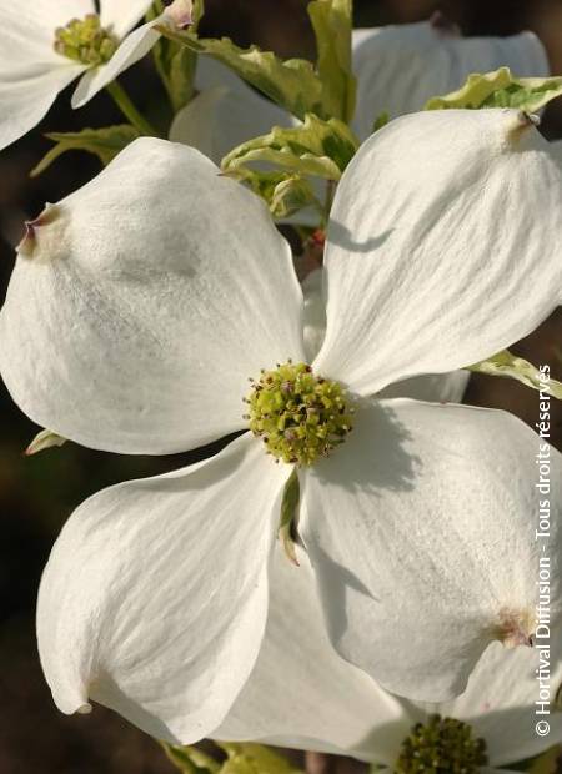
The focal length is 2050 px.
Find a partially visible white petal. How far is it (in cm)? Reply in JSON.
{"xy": [162, 594], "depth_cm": 27.2}
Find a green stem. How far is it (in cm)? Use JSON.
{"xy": [130, 110], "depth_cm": 31.0}
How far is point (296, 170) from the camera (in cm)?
27.8
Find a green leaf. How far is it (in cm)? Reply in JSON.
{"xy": [266, 73], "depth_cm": 28.9}
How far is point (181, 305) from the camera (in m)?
0.27
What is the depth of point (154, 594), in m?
0.27
